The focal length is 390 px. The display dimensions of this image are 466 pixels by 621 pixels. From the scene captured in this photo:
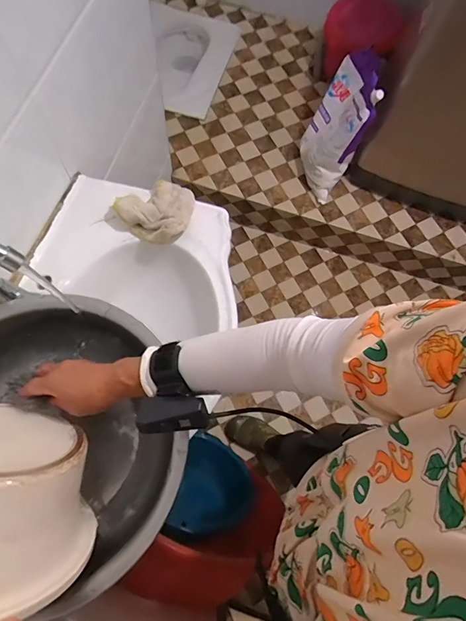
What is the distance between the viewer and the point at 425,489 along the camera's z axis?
0.217m

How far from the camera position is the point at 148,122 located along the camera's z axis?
3.847 feet

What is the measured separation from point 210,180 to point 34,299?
928 millimetres

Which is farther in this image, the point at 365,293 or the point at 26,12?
the point at 365,293

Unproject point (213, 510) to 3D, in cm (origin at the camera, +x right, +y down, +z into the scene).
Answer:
(-5.1, 52.6, 102.2)

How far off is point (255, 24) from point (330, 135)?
2.858ft

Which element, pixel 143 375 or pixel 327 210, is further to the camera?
pixel 327 210

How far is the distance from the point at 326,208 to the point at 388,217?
0.715ft

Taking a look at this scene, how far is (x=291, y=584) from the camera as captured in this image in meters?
0.394

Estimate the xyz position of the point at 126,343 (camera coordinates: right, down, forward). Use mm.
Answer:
(-163, 50, 591)

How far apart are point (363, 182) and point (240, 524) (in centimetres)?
116.2

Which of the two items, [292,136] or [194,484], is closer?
[194,484]

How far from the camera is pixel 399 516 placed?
0.219 metres

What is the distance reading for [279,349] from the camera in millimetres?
353

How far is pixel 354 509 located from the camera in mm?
260

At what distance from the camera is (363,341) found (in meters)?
0.274

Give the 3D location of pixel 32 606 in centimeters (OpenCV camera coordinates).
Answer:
(-19.9, 29.4, 38.6)

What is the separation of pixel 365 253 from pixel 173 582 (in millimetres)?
1199

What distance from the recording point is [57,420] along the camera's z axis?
0.494m

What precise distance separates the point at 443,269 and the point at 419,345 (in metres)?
1.340

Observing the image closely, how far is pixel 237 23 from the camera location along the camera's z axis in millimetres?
1606

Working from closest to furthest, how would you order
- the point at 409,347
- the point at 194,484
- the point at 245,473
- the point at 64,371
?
the point at 409,347
the point at 64,371
the point at 194,484
the point at 245,473

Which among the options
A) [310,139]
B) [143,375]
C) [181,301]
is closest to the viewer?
[143,375]
